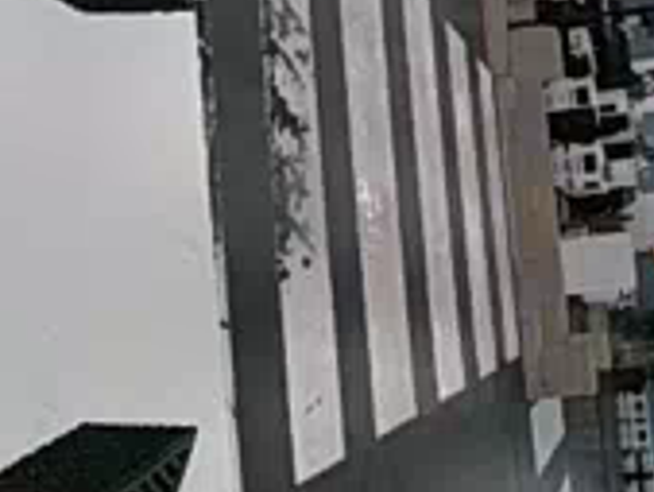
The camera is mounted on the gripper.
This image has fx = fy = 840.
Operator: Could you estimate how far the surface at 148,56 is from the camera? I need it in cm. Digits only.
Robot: 70.8
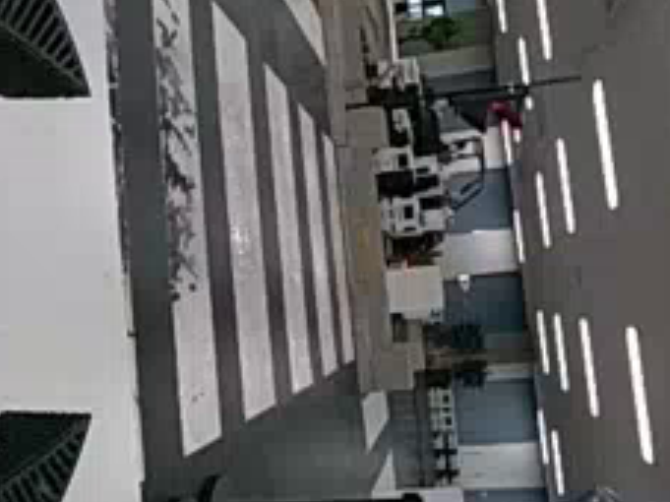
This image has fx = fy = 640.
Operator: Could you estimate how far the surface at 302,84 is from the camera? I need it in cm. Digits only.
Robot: 547.8
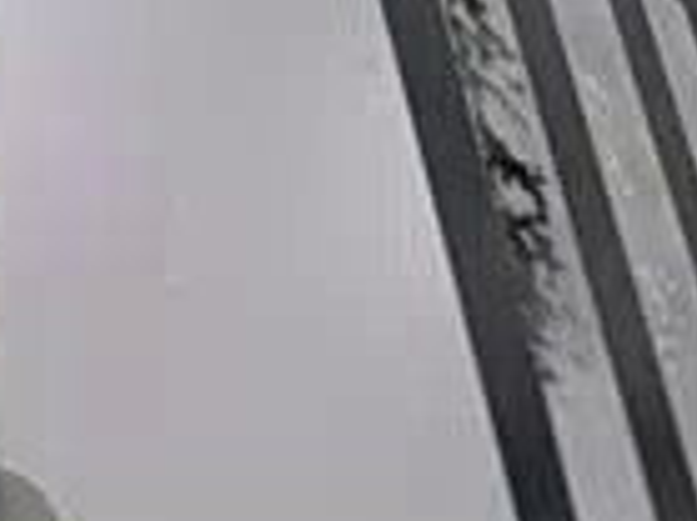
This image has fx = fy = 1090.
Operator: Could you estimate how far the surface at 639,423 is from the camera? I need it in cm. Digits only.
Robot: 280.9
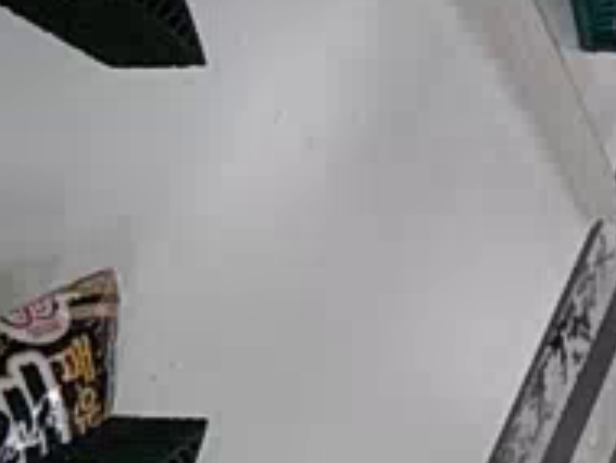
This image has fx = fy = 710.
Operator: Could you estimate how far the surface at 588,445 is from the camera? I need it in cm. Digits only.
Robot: 303.1
